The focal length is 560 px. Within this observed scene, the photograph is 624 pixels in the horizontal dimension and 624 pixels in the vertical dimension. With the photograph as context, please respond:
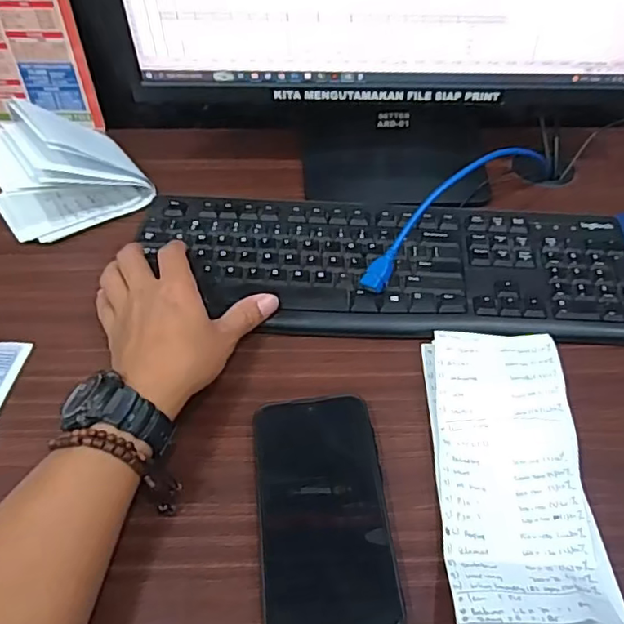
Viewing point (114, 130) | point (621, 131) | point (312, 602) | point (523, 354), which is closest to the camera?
point (312, 602)

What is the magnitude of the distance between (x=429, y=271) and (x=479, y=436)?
0.523ft

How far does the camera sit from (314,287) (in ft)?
1.539

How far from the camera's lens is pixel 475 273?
18.63 inches

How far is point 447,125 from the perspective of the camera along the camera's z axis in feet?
2.152

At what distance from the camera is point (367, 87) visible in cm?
54.9

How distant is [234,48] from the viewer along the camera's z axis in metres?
0.530

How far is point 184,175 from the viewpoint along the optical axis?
61.8 cm

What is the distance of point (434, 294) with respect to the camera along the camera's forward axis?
454 millimetres

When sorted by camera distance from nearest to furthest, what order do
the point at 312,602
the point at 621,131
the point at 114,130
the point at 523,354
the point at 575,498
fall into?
the point at 312,602 → the point at 575,498 → the point at 523,354 → the point at 621,131 → the point at 114,130

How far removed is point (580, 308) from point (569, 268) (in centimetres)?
4.5

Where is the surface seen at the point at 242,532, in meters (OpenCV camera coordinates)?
(-0.043, 0.141, 0.345)

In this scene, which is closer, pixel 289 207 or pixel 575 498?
pixel 575 498

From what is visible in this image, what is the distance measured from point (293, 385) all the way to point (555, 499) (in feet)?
0.666

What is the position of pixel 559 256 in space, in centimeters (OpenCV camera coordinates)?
(21.7, -4.7, 48.4)

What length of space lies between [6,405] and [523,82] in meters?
0.525

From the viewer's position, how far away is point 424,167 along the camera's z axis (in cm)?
63.9

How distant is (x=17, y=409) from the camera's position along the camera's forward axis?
421mm

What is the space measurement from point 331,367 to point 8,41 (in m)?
0.490

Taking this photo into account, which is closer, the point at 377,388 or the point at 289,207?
the point at 377,388

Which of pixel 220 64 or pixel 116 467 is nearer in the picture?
pixel 116 467

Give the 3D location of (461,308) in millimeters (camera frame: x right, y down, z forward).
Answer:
(121, -1, 448)

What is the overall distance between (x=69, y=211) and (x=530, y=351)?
44.4 centimetres
